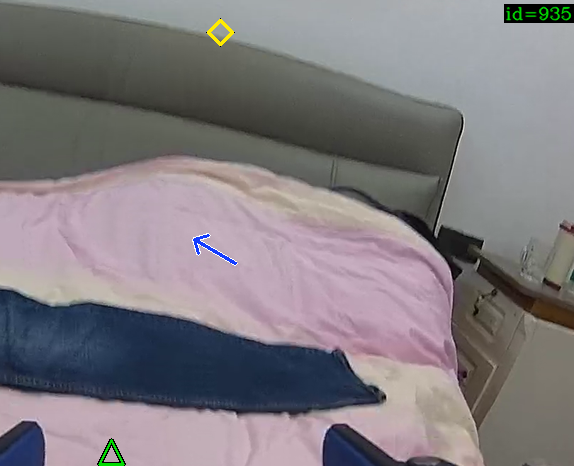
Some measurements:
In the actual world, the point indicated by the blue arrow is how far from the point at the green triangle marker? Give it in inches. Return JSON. {"result_in": 21.0}
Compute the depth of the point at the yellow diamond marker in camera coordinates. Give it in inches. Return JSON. {"result_in": 54.6}
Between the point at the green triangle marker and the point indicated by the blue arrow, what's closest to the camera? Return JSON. {"result": "point at the green triangle marker"}
